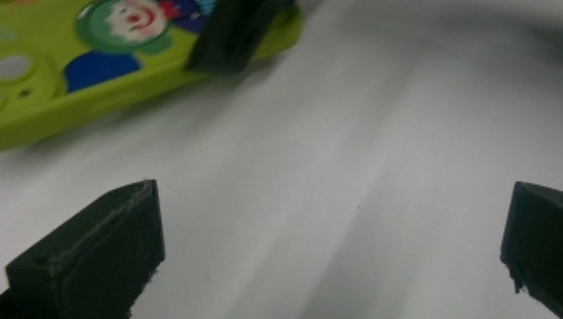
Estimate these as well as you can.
Can you tell how far point [374, 31] is from the camera?
=> 22.8 cm or so.
When you look at this picture and think about how far things are from the camera, which would you say is nearer, point [114, 182] or point [544, 153]?
=> Closer: point [114, 182]
Figure out the depth difference between point [279, 54] and the closer green case at pixel [80, 55]
=> Depth difference is 5.8 cm.
Estimate depth: point [560, 29].
=> Somewhere near 24.4 cm.
Who's closer to the camera, point [211, 57] or point [537, 119]?
=> Point [211, 57] is nearer.
Estimate how far the green case at pixel [80, 55] lies from point [537, 119] in the physical scene.
=> Around 24.1 cm.
